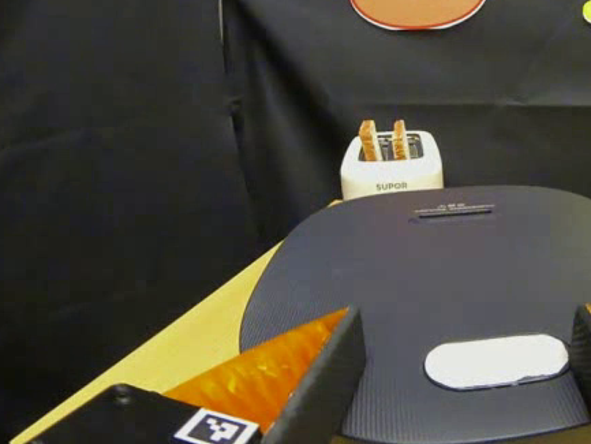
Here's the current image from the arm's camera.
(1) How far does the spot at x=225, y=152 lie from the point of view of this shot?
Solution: 906 mm
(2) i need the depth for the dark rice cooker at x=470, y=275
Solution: 188 mm
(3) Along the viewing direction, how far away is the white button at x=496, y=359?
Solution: 137 mm
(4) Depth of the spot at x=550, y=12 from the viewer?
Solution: 534 mm
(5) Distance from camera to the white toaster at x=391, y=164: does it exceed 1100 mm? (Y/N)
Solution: N
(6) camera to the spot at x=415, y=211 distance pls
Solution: 260 mm
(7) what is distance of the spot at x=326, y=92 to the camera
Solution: 778 mm
